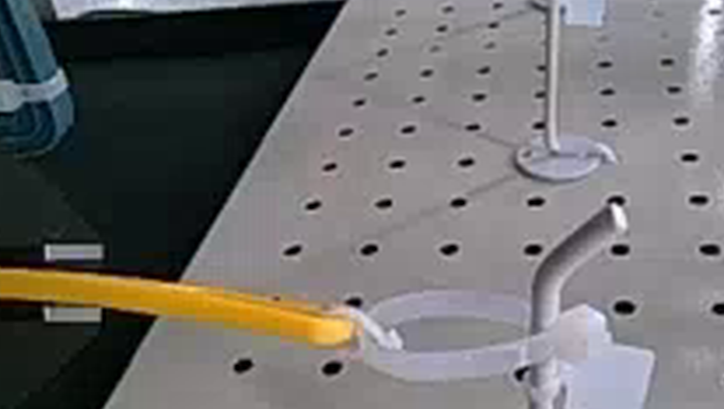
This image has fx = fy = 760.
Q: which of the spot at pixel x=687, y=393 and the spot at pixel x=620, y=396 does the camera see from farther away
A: spot at pixel x=687, y=393
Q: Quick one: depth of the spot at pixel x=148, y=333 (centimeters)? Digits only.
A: 25.4
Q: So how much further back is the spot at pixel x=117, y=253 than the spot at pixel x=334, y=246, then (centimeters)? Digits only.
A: 4.3
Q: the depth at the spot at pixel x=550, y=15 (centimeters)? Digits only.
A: 26.6
